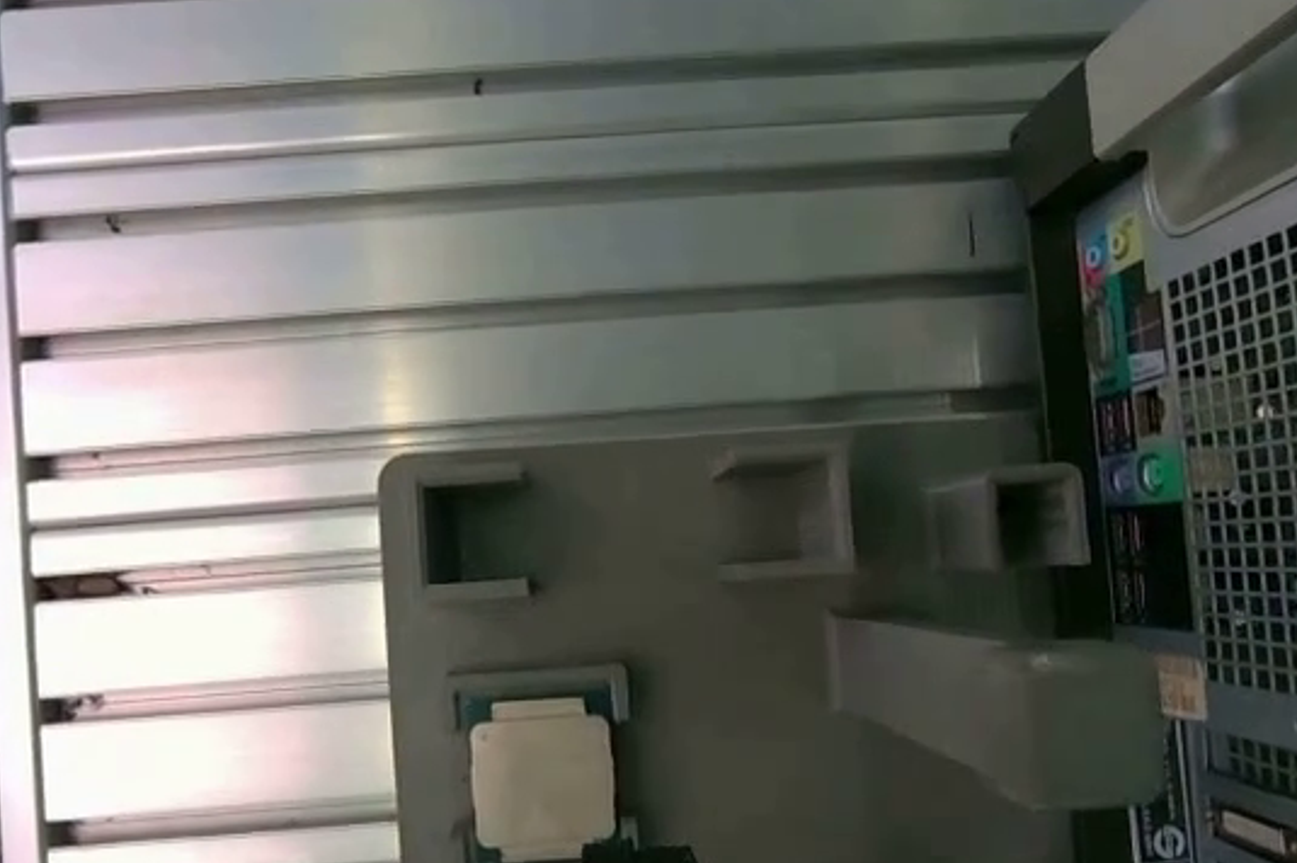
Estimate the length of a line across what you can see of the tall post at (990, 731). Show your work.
True span ≈ 2.8 cm
Edge pixels: (986, 785), (999, 638)
Span in the image = √((999 − 986)² + (785 − 638)²) = 148 px
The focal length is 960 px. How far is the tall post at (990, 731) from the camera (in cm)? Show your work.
Depth = focal length × true span / span in the image = 960 × 2.8 / 148 = 18.2 cm
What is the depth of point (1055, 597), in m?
0.309
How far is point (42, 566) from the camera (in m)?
0.311
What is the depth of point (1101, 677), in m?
0.172
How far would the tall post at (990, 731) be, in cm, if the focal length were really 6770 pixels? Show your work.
Depth = focal length × true span / span in the image = 6770 × 2.8 / 148 = 128.1 cm
